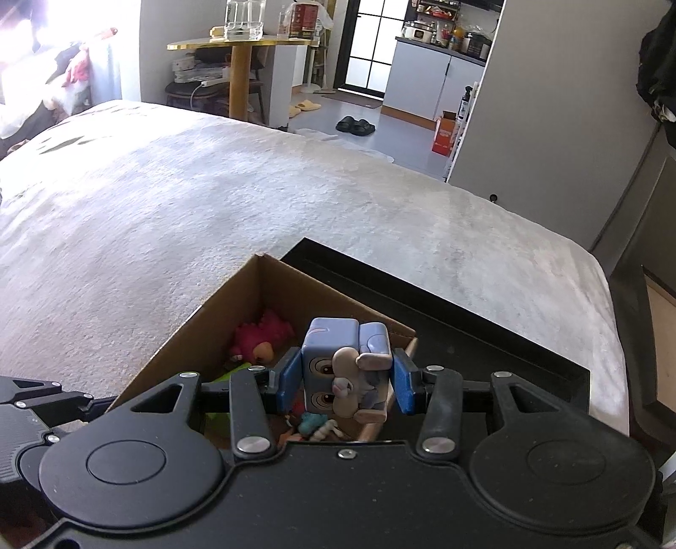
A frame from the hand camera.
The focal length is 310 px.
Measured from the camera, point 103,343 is 10.4 inches away.
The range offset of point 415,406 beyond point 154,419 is 1.3 inches.
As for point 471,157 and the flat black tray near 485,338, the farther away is point 471,157.
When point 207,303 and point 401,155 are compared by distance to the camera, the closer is point 207,303.
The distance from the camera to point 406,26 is 76.1 inches.
